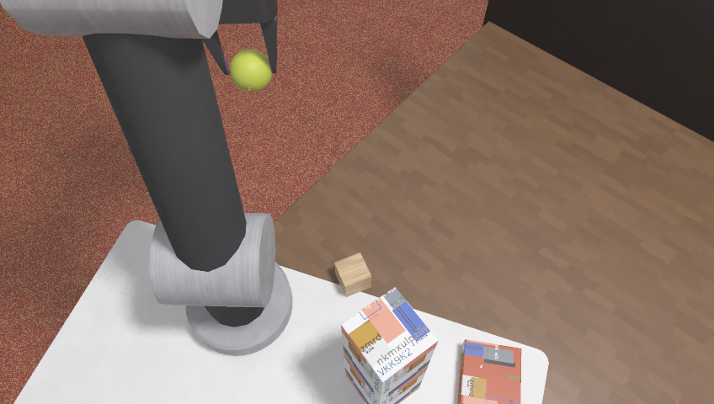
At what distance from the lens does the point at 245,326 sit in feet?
2.384

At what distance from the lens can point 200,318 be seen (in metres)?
0.733

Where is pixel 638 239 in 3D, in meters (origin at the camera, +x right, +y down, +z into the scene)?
(0.421, 0.056, 0.827)

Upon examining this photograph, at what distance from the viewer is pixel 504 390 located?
0.690 meters

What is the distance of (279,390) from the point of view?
0.719m

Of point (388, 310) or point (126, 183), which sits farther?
point (126, 183)

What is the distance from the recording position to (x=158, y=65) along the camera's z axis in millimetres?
398

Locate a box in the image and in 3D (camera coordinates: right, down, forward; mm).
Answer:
(386, 349), at (29, 142, 533)

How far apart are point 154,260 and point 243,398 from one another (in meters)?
0.238

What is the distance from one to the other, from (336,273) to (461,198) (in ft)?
0.769

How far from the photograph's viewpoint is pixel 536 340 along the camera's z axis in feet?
2.462

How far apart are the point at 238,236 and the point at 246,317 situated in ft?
0.555

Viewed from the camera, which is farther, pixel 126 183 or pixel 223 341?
pixel 126 183

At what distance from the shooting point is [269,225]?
0.645m

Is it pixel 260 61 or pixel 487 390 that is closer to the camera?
pixel 487 390

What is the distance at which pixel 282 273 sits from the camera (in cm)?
76.6

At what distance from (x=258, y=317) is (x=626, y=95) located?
0.734 metres

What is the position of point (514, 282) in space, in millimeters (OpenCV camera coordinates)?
(225, 115, 794)

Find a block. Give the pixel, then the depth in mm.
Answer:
(353, 274), 759 mm
